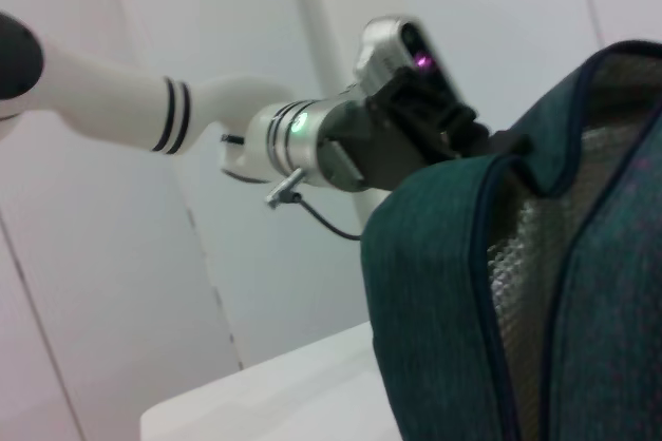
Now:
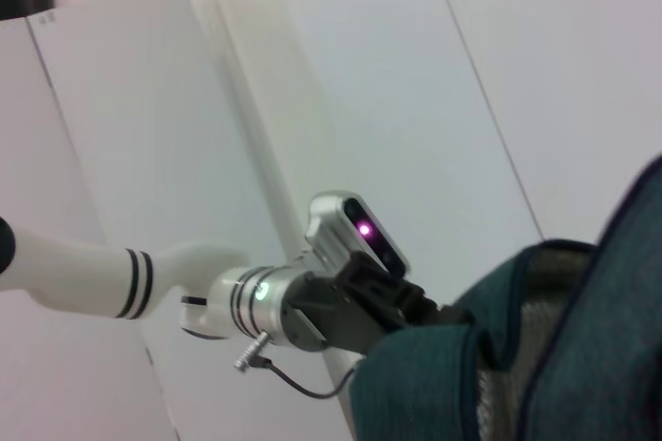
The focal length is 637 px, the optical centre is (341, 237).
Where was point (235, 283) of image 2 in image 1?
[273, 118]
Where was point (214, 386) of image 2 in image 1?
[251, 250]
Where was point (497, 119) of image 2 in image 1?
out of view
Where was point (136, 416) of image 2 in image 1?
[176, 274]
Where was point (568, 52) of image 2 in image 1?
out of view
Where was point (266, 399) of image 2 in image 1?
[302, 265]
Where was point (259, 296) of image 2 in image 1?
[295, 129]
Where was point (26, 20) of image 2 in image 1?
out of view
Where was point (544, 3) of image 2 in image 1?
out of view
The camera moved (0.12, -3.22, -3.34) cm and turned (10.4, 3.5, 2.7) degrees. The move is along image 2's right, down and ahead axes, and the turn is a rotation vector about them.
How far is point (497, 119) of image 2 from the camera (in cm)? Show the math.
In image 1: out of view, so can't triangulate
Depth ~ 74.8 cm
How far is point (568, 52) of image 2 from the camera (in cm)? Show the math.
In image 1: out of view, so can't triangulate
Depth ~ 63.9 cm
